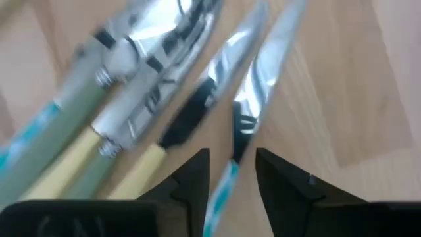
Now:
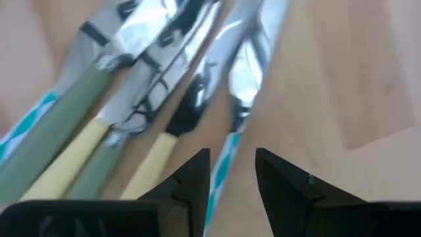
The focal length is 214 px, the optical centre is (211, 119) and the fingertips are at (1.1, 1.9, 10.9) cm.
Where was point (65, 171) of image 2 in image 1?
[60, 175]
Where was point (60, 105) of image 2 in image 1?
[59, 112]
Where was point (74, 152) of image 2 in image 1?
[69, 157]
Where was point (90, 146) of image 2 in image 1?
[84, 154]
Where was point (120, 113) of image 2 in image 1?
[115, 123]
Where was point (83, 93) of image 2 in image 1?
[80, 102]
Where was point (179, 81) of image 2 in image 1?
[174, 94]
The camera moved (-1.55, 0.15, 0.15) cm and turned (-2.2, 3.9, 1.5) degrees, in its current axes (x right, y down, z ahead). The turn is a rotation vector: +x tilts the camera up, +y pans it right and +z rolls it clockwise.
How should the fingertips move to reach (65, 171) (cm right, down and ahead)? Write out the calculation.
Match in image 1: (60, 175)
Lens distortion: small
Corrected for the turn = (60, 175) rotated by (2.2, -3.9, -1.5) degrees = (40, 173)
Disparity in x = 40 - 65 = -25 px
Pixels from centre = 40 - 211 = -171 px
Depth = (focal length * move right - pixels from centre * move ahead) / disparity = (214 * (-1.55) - (-171) * 0.15) / (-25) = (-331.7 - (-25.65)) / (-25) = -306.05 / (-25) = 12.2 cm
Right of the camera = (x - centre x) * depth / focal length = (65 - 211) * 12.2 / 214 = -8.3 cm
Down from the camera = (y - centre y) * depth / focal length = (171 - 119) * 12.2 / 214 = 3.0 cm
From the fingertips = (right, down, depth) - fingertips = (-8.3, 3.0, 12.2) - (1.1, 1.9, 10.9) = (-9.4, 1.1, 1.3) cm
Between the fingers? no
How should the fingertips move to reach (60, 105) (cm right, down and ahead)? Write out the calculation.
Match in image 1: (59, 112)
Lens distortion: small
Corrected for the turn = (59, 112) rotated by (2.2, -3.9, -1.5) degrees = (35, 108)
Disparity in x = 35 - 60 = -25 px
Pixels from centre = 35 - 211 = -176 px
Depth = (focal length * move right - pixels from centre * move ahead) / disparity = (214 * (-1.55) - (-176) * 0.15) / (-25) = (-331.7 - (-26.4)) / (-25) = -305.3 / (-25) = 12.2 cm
Right of the camera = (x - centre x) * depth / focal length = (60 - 211) * 12.2 / 214 = -8.6 cm
Down from the camera = (y - centre y) * depth / focal length = (105 - 119) * 12.2 / 214 = -0.8 cm
From the fingertips = (right, down, depth) - fingertips = (-8.6, -0.8, 12.2) - (1.1, 1.9, 10.9) = (-9.7, -2.7, 1.3) cm
Between the fingers? no
